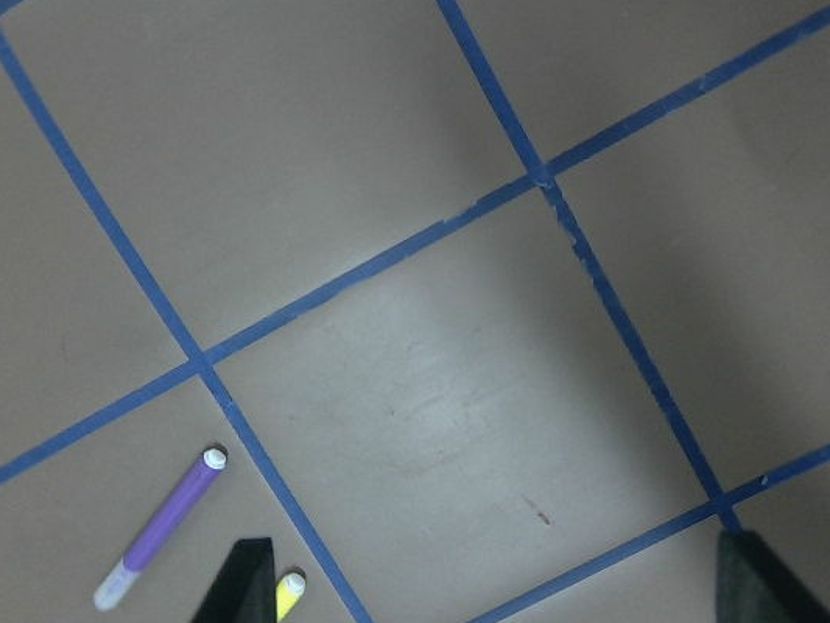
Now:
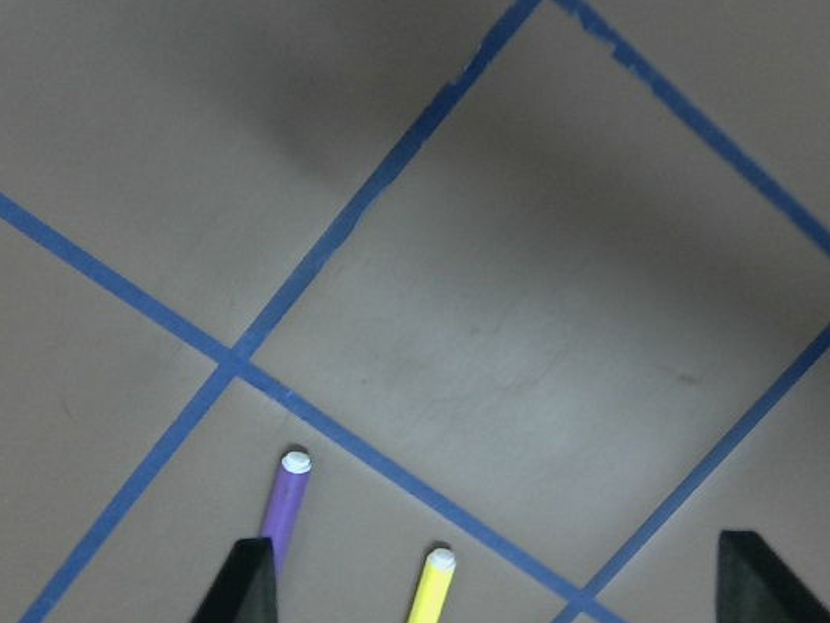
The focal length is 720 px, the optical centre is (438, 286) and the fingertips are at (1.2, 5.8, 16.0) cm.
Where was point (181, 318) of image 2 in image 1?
[176, 314]
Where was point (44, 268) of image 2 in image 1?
[95, 240]
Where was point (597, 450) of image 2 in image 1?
[448, 547]
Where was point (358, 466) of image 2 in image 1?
[260, 481]
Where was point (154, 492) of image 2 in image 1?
[100, 436]
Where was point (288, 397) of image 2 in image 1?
[229, 406]
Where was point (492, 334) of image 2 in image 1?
[403, 419]
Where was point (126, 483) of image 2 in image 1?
[82, 421]
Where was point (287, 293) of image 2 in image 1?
[261, 327]
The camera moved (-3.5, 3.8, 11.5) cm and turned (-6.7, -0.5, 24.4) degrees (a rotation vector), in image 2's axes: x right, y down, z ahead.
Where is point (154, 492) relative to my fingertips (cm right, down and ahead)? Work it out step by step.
In image 1: (100, 436)
Lens distortion: too large to triangulate
Depth ≈ 34.7 cm
Right of the camera = (x - centre x) · depth / focal length = (154 - 438) · 34.7 / 720 = -13.7 cm
Down from the camera = (y - centre y) · depth / focal length = (492 - 286) · 34.7 / 720 = 9.9 cm
Offset = (right, down, depth) - fingertips = (-13.7, 9.9, 34.7) - (1.2, 5.8, 16.0) = (-14.9, 4.1, 18.7) cm
Would closing now pinch that exact spot? no
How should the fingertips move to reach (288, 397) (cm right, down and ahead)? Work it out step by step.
In image 1: (229, 406)
Lens distortion: small
With the camera's turn undone = (229, 406) rotated by (6.7, 0.5, -24.4) degrees = (289, 395)
Disparity in y = 395 - 397 = -2 px, too small to triangulate
Depth ≈ 34.1 cm
Right of the camera = (x - centre x) · depth / focal length = (288 - 438) · 34.1 / 720 = -7.1 cm
Down from the camera = (y - centre y) · depth / focal length = (397 - 286) · 34.1 / 720 = 5.3 cm
Offset = (right, down, depth) - fingertips = (-7.1, 5.3, 34.1) - (1.2, 5.8, 16.0) = (-8.3, -0.5, 18.1) cm
Would closing now pinch that exact spot? no
